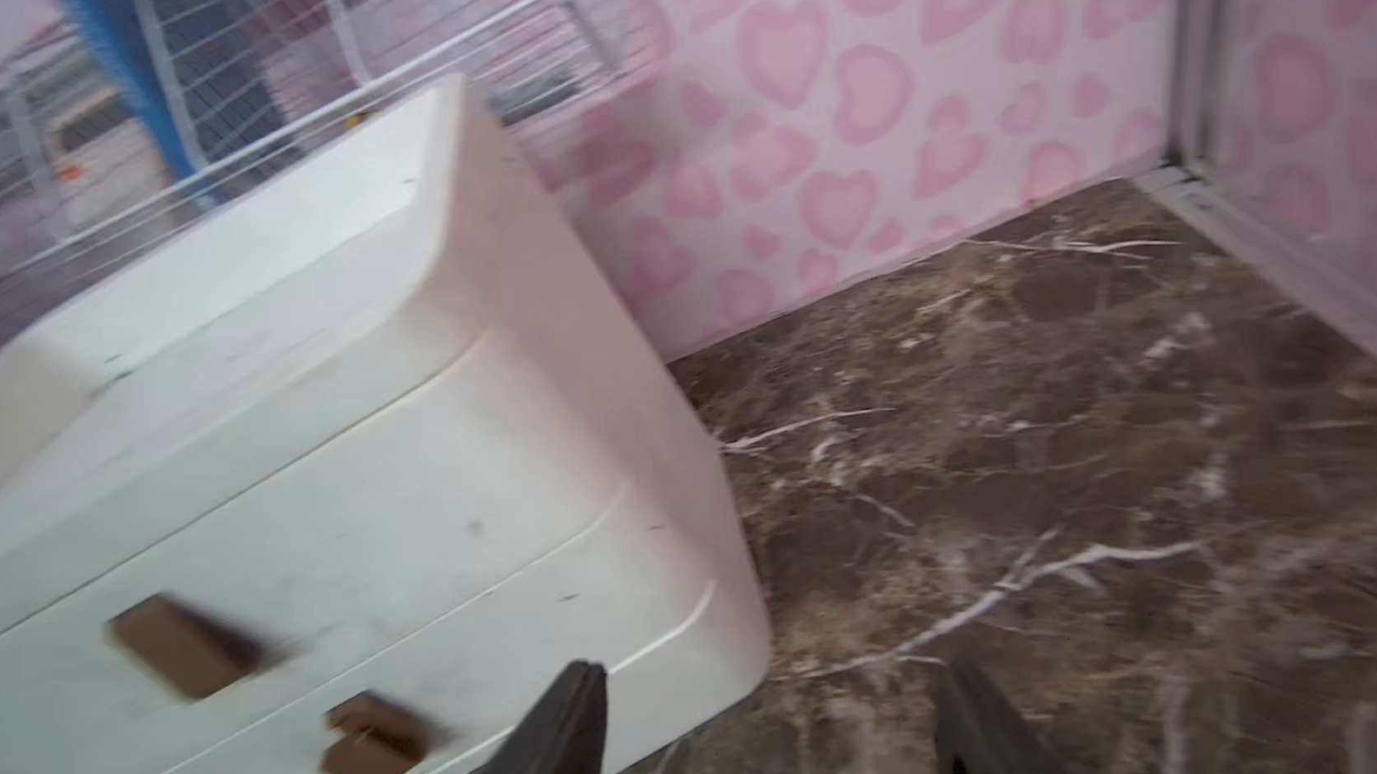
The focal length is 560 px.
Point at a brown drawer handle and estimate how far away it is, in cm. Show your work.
Pixel: (184, 647)
Endpoints: (165, 680), (198, 615)
Span in pixels = √((198 − 165)² + (680 − 615)²) = 73 px
Actual span ≈ 2.1 cm
Depth = focal length × actual span ÷ span in pixels = 560 × 2.1 ÷ 73 = 16.1 cm
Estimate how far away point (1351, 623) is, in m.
0.22
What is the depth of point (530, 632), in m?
0.22
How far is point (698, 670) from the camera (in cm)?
27.0
